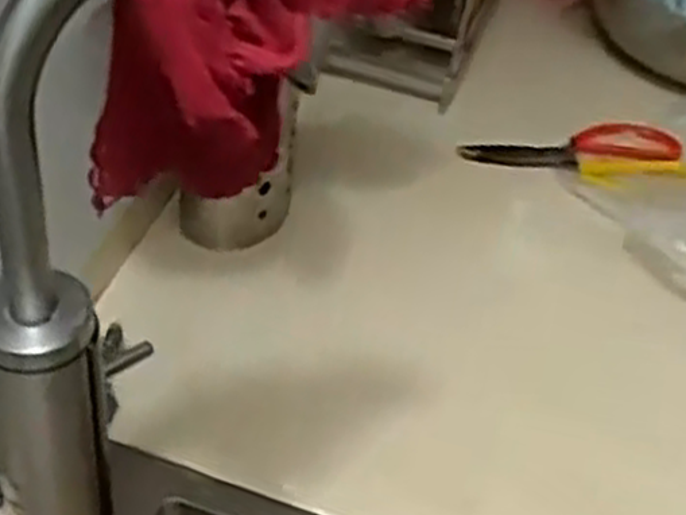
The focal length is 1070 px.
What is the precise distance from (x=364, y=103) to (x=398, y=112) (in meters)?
0.034

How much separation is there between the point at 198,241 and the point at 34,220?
39.1 centimetres

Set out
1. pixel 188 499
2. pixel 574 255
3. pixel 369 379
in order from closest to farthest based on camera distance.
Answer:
pixel 188 499
pixel 369 379
pixel 574 255

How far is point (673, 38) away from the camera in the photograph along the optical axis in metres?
1.043

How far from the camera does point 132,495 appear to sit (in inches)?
27.53

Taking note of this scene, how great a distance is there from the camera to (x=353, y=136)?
3.085 ft

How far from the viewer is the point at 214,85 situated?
395 millimetres

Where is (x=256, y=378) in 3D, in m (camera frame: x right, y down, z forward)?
(-0.062, 0.086, 0.758)

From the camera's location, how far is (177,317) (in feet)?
2.504

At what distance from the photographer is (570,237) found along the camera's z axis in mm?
931

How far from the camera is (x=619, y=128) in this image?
1.008 m

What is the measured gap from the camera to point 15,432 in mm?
531

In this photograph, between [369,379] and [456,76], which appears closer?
[369,379]

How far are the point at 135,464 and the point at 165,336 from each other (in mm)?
94

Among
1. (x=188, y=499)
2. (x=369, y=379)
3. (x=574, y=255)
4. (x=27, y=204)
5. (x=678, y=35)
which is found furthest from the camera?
(x=678, y=35)

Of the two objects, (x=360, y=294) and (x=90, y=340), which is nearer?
(x=90, y=340)

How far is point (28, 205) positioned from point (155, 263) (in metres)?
0.348

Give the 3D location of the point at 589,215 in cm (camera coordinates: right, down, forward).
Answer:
(21.0, -3.6, 93.2)

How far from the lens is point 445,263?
929 millimetres

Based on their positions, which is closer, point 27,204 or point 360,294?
point 27,204

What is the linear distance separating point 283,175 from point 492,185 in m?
0.208

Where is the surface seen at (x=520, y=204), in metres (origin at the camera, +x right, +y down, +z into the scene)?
(0.153, -0.046, 0.941)

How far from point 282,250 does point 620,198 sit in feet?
0.974
